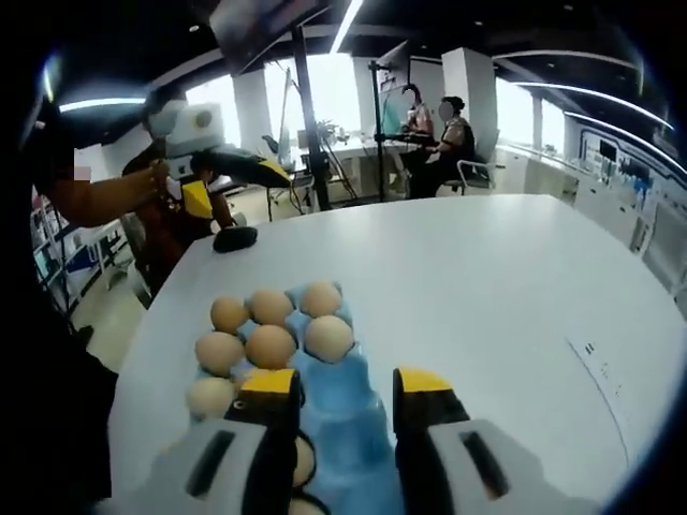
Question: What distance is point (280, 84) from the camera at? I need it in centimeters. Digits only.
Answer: 294.6

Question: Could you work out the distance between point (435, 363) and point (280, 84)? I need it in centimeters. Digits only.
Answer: 448.4

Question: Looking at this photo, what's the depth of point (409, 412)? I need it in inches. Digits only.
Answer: 2.5

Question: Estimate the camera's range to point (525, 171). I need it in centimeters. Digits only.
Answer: 194.6

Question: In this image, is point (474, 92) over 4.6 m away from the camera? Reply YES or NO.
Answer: NO

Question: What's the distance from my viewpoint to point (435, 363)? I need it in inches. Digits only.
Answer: 7.2

